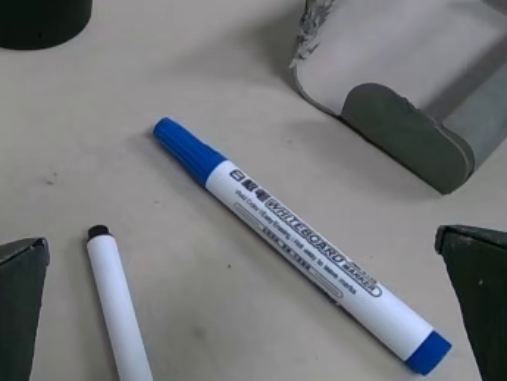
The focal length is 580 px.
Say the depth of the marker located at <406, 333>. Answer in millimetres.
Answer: 154 millimetres.
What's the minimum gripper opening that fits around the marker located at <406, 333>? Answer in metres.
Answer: 0.012 metres.
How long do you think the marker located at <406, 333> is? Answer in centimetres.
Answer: 11.0 centimetres.
